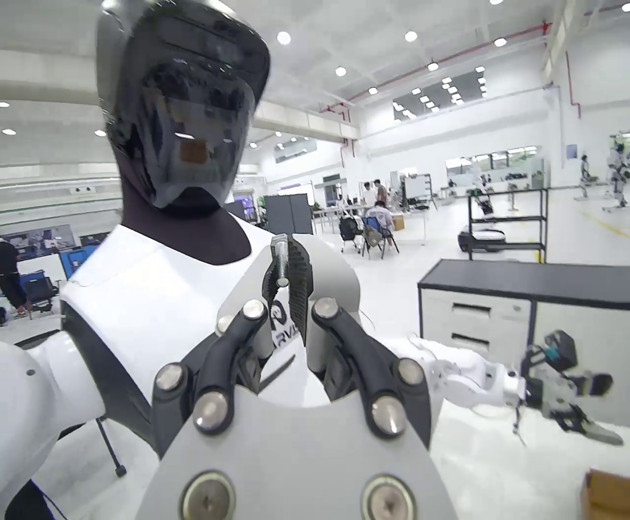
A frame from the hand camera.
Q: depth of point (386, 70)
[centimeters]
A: 547.0 cm
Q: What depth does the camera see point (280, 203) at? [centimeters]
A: 426.4 cm
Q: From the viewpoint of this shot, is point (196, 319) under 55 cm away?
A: yes
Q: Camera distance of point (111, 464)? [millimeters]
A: 1386 mm
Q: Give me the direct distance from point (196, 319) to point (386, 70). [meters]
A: 7.278 m
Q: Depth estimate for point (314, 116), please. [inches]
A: 260.2 in
